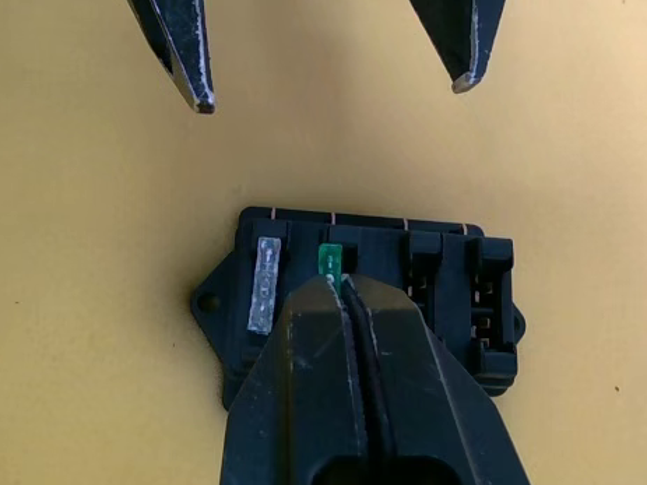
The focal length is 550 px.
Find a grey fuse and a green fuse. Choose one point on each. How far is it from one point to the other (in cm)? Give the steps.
Grey fuse: pixel (264, 287), depth ≈ 12.2 cm
Green fuse: pixel (330, 262), depth ≈ 12.1 cm
Offset across the image ≈ 1.6 cm
Depth offset = 12.2 − 12.1 = 0.1 cm
Total distance = √(offset across the image² + depth offset²) = √(1.6² + 0.1²) = 1.6 cm
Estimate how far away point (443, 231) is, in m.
0.14
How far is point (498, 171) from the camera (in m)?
0.15
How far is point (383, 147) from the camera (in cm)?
14.6
